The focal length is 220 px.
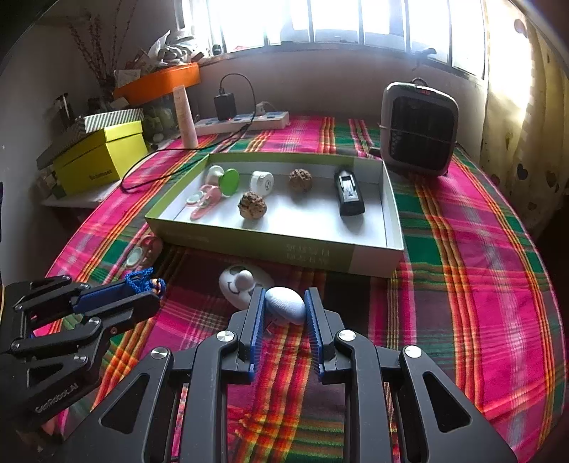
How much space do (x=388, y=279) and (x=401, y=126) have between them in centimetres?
21.6

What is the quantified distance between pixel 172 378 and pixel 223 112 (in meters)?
0.551

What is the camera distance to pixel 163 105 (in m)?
0.478

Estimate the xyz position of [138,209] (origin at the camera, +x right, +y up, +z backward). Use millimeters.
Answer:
(-219, 44, -277)

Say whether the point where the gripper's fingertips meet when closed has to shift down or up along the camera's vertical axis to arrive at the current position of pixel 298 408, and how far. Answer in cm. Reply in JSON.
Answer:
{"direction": "down", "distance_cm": 6.9}

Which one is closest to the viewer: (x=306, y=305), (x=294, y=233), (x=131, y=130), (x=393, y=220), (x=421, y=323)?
(x=306, y=305)

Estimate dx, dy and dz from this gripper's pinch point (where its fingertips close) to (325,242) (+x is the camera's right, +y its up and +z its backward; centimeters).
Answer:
(2.9, 3.4, -2.4)

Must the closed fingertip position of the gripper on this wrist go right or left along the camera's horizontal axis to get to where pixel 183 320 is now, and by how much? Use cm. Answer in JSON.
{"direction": "left", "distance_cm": 8.1}

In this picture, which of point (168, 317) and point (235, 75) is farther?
point (235, 75)

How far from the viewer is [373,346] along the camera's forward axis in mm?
70

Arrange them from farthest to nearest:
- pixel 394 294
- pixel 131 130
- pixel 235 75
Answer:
pixel 235 75 → pixel 131 130 → pixel 394 294

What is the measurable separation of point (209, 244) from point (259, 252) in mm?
50

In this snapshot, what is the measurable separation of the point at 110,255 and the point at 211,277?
16.2 cm

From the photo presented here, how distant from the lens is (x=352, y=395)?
0.052 m

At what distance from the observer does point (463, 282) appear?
0.489 ft

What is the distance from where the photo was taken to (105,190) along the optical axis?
359mm

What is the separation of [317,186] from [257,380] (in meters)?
0.219

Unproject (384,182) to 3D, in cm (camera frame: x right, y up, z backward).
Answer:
(11.4, 6.4, -22.1)

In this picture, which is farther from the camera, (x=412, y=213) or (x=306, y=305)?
(x=412, y=213)

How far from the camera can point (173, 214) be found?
0.785ft

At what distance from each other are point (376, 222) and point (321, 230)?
0.195 feet

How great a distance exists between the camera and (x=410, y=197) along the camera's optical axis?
0.241 meters

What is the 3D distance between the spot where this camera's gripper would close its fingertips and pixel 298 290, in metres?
0.042

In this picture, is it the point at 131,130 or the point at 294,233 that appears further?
the point at 131,130

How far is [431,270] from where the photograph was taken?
0.165m

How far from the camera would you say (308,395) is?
0.367 feet

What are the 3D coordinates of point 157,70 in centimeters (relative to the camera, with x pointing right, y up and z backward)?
(-33.8, 45.3, -38.2)
